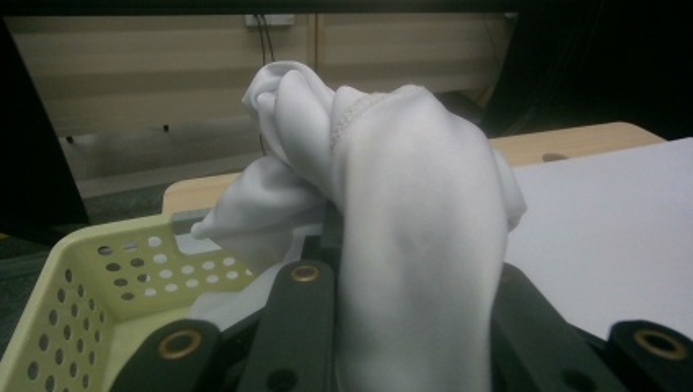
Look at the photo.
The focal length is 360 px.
[request] What is the depth value of the point at (147, 329) in m?
[reply] 0.26m.
[request] how far apart the point at (515, 41) and the point at (147, 329)
I need it in m.
[reply] 1.66m.
[request] Could you estimate how much farther the point at (451, 59) is from the camera than the point at (378, 157) in m?
[reply] 1.56m.
[request] The point at (156, 322) from the point at (451, 59), distance in m?
[reply] 1.67m.
[request] How far are the point at (192, 144) and the point at (378, 157) from each other in m?
[reply] 1.69m.
[request] By what amount is the point at (515, 41) deeper than the point at (156, 322) in m?
[reply] 1.21m.
